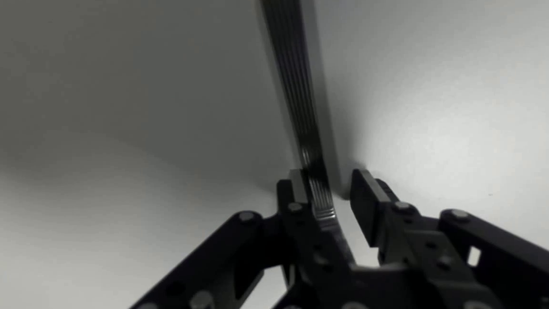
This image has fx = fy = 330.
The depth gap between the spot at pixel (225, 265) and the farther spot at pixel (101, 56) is 4 centimeters.
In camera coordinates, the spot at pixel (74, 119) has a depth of 15 centimeters.
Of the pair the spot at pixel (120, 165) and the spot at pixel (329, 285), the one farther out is the spot at pixel (120, 165).
